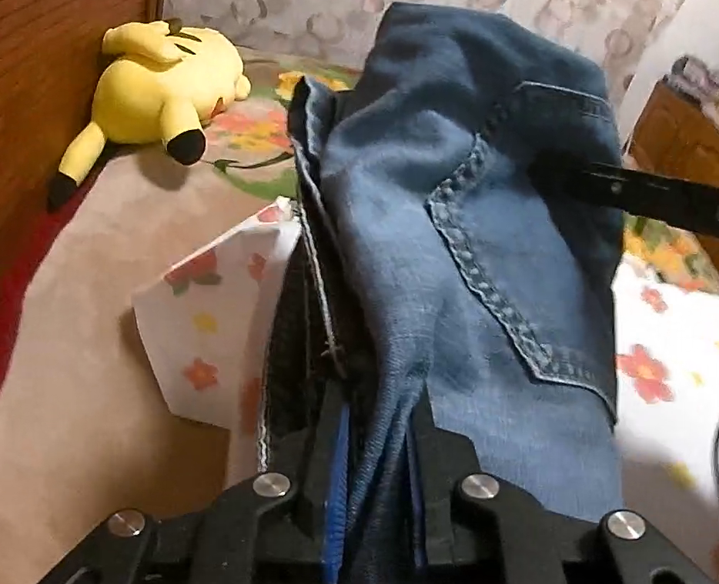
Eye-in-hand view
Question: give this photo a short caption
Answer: gripper holding a piece of denim

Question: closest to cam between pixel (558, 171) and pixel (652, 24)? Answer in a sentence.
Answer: That would be pixel (558, 171).

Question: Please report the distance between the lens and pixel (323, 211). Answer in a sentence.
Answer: Pixel (323, 211) sits about 0.138 meters away.

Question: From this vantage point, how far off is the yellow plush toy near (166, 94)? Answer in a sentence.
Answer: It's roughly 0.637 meters from the lens.

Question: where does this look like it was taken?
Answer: it looks like a bedroom, on a bed or similar soft surface with floral fabric.

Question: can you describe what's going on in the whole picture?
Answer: a black gripper is pinching some blue denim clothing with a stitched back pocket, and another dark gripper-like part reaches in from the right. behind it, a yellow plush toy lies on a beige and floral cover next to a wooden panel. there's also white fabric or paper with a flower print around the denim, and patterned wallpaper at the back.

